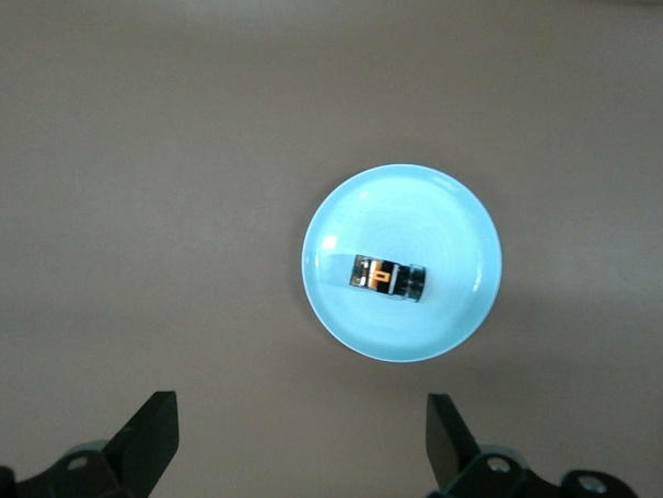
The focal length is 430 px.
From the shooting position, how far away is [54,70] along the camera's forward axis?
17.09 inches

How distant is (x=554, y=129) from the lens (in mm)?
418

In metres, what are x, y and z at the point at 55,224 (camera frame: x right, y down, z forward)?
(-0.283, -0.025, 0.429)

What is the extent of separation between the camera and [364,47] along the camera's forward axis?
42.6 centimetres

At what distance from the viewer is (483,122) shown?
420mm

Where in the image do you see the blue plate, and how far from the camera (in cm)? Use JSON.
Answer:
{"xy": [403, 263], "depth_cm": 41.6}

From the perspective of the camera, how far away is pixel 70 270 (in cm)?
42.7

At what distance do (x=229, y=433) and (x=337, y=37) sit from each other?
411 mm

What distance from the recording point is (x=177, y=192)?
0.427 metres

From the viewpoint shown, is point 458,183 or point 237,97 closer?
point 458,183

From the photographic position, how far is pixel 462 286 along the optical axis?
41.2 cm

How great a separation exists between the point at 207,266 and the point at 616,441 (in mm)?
436

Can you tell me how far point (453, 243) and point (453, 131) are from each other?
0.363 feet

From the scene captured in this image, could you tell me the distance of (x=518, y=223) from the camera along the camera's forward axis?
1.366ft

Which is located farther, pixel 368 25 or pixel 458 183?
pixel 368 25

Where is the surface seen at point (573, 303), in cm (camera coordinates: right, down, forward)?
(23.7, 5.3, 41.2)

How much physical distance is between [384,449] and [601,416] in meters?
0.213
